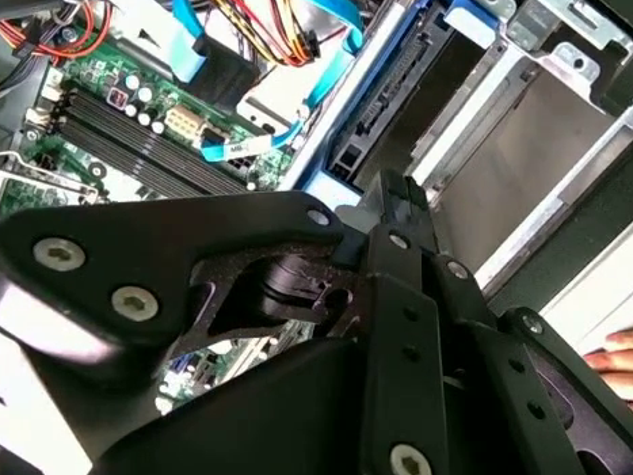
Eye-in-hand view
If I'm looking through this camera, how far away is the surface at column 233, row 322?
Looks like 11.3 cm.
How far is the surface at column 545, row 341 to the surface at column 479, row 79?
approx 10.3 cm
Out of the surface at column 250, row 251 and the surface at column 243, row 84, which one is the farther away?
The surface at column 243, row 84 is further away.
